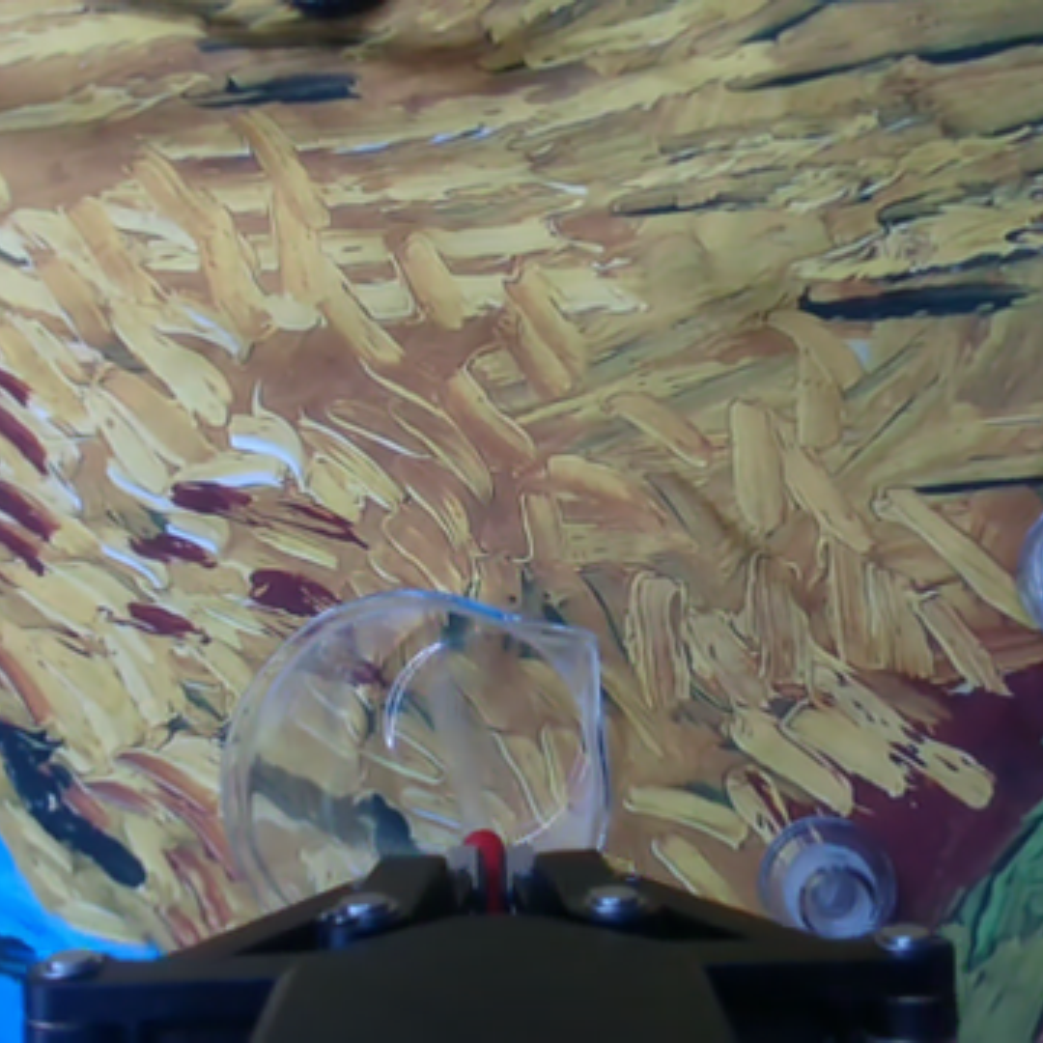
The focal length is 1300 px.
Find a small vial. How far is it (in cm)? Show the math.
Location: (830, 879)
Endpoints: (760, 877), (893, 877)
Apparent size = 893 - 760 = 133 px
Real size ~ 3.8 cm
Distance from the camera = focal length * real size / apparent size = 1300 * 3.8 / 133 = 37.1 cm
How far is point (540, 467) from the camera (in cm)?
39.5
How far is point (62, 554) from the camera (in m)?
0.409
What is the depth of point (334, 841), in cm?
39.4
